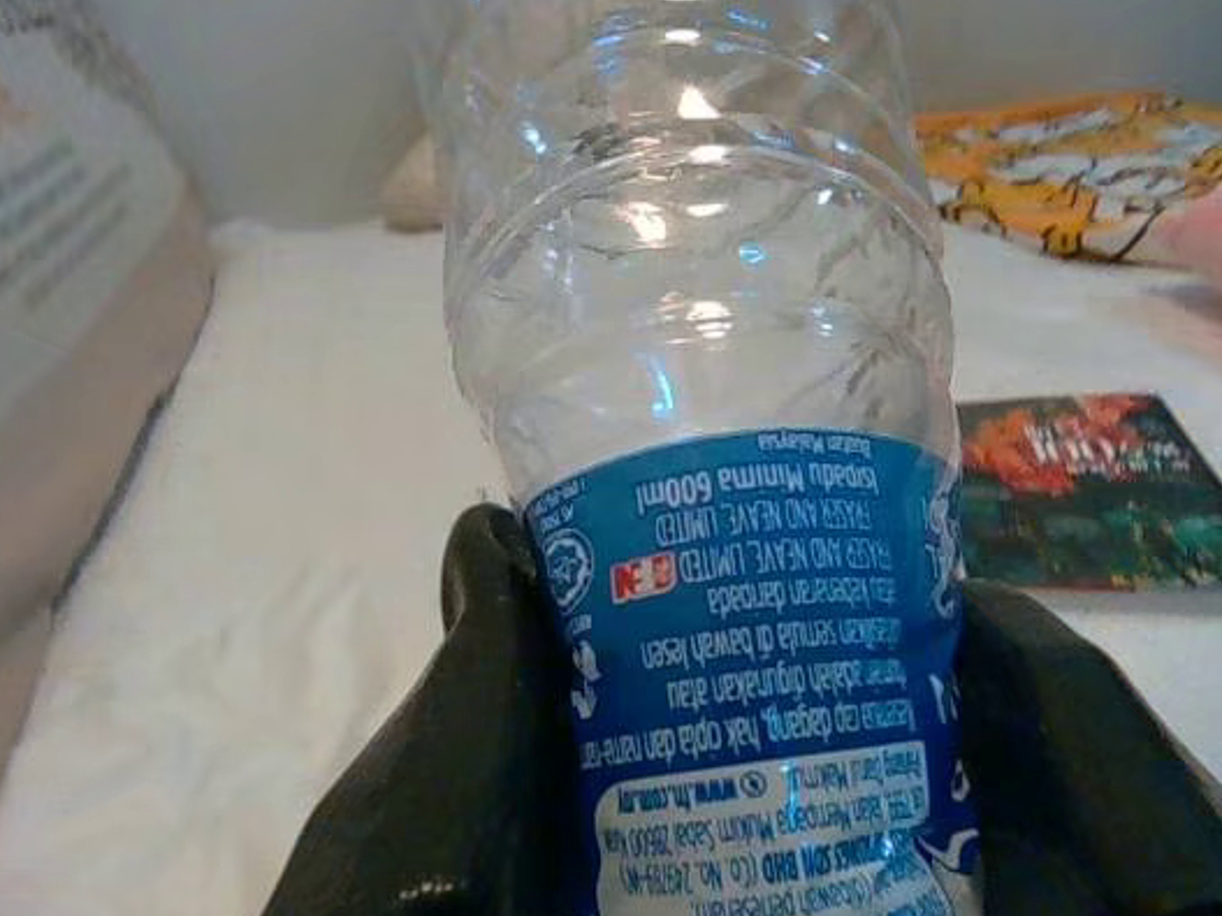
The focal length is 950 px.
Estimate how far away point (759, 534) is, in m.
0.072
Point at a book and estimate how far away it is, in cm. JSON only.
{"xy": [1095, 509], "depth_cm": 47.9}
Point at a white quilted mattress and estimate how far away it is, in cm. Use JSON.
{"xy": [251, 618], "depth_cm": 45.9}
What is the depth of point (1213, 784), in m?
0.065
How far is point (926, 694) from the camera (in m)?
0.074
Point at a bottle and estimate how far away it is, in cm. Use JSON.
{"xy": [699, 300], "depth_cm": 8.4}
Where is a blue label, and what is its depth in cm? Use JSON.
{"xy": [754, 599], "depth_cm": 7.1}
